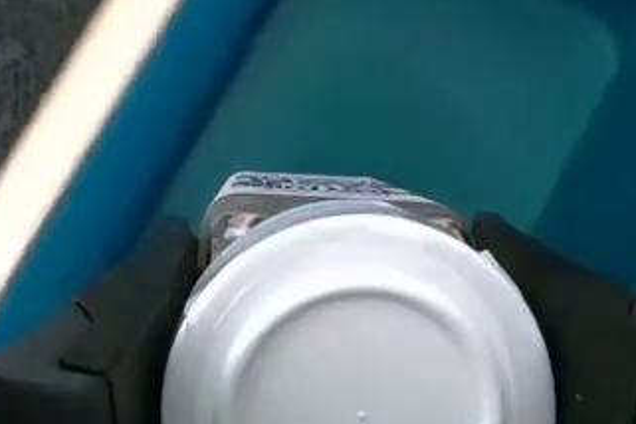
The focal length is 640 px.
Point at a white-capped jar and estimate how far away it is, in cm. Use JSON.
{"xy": [357, 359], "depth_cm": 7.3}
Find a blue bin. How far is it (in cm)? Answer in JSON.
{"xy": [460, 74], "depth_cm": 21.0}
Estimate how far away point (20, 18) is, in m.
0.501
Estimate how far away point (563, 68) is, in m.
0.208
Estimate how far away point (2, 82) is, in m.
0.497
